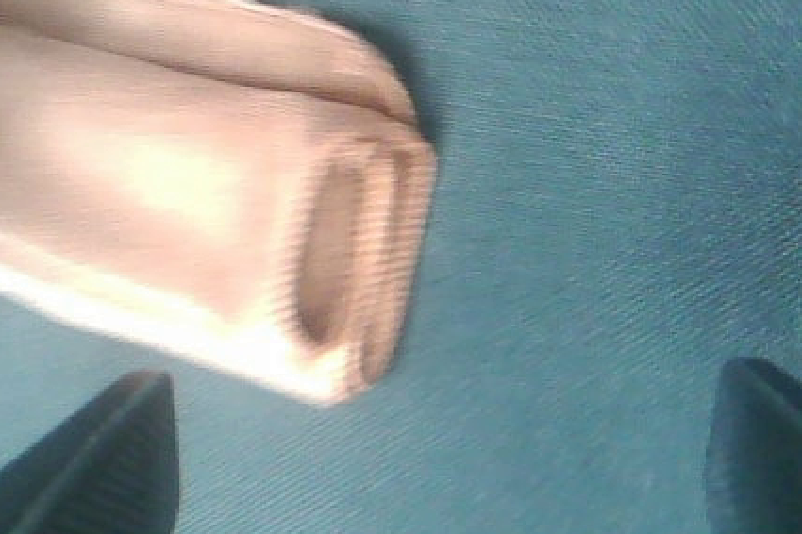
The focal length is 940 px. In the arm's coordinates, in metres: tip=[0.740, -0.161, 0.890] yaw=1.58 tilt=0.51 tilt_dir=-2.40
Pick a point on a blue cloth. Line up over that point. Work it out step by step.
Blue cloth: at (706, 16)
Going straight down, the gripper lands at: (604, 316)
Error right in the picture ~ 0.026 m
Error up in the picture ~ 0.076 m
Picture right, in the arm's axes = (cos(yaw), sin(yaw)) = (cos(1.58), sin(1.58)) = (-0.009, 1.000)
Picture up, in the arm's axes = (-sin(yaw), cos(yaw)) = (-1.000, -0.009)
Move = error right * picture right + error up * picture up = 0.026 * (-0.009, 1.000) + 0.076 * (-1.000, -0.009) = (-0.076, 0.025) m
Target = tip + move = (0.740, -0.161) + (-0.076, 0.025) = (0.664, -0.136) m
Length of the move = sqrt((-0.076)**2 + 0.025**2) = 0.080 m
Lined up before moving (within 0.02 m)? 0.080 >= 0.02, so no
